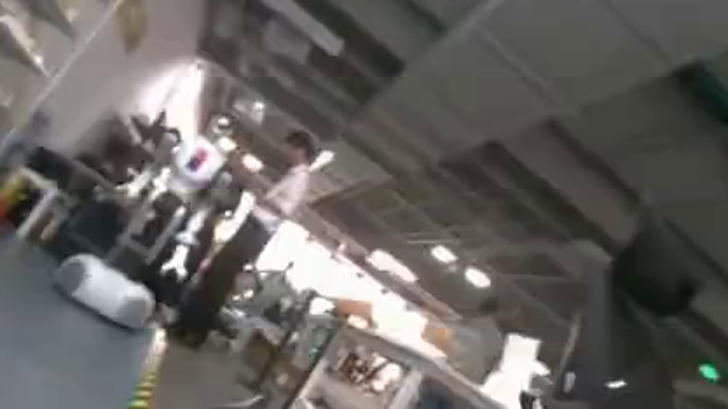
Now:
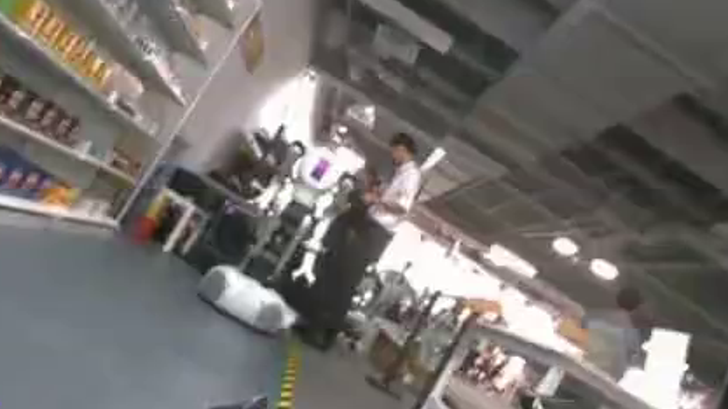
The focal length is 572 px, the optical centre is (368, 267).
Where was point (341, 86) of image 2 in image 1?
[230, 78]
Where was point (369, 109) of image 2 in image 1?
[258, 104]
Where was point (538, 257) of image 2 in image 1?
[418, 263]
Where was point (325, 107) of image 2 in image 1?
[213, 98]
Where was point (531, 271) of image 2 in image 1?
[411, 277]
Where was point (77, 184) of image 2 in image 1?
out of view
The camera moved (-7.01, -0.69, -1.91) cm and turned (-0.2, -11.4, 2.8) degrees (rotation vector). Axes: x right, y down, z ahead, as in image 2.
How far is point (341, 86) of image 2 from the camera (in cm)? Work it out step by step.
Match in image 1: (230, 78)
Lens distortion: small
With the camera's turn undone = (230, 78) rotated by (0.2, 11.4, -2.8) degrees = (337, 85)
Disparity in x = 337 - 341 = -4 px, too small to triangulate
Depth ~ 761.2 cm
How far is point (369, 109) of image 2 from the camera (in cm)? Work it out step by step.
Match in image 1: (258, 104)
Lens distortion: small
With the camera's turn undone = (258, 104) rotated by (0.2, 11.4, -2.8) degrees = (365, 108)
Disparity in x = 365 - 369 = -4 px, too small to triangulate
Depth ~ 761.0 cm
